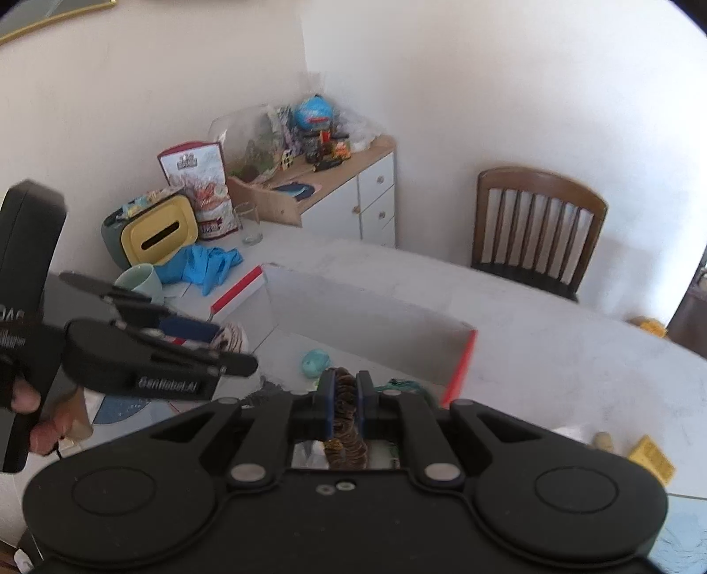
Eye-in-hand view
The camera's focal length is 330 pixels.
The distance from the surface at (x=132, y=125) to the surface at (x=472, y=341) is 84.8 centimeters.
The z-distance from the camera to the surface at (x=480, y=255) is 109.7 centimeters.
From where the picture was taken, the surface at (x=472, y=341) is about 29.0 centimeters away.
The surface at (x=433, y=426) appears at a camera distance of 7.6 centimeters.
The camera is separated from the surface at (x=497, y=515) by 4.1 centimeters.
In camera coordinates, the surface at (x=520, y=319) has a depth of 44.7 centimeters.
In this image, the depth of the surface at (x=132, y=125) is roughly 59.6 centimeters.
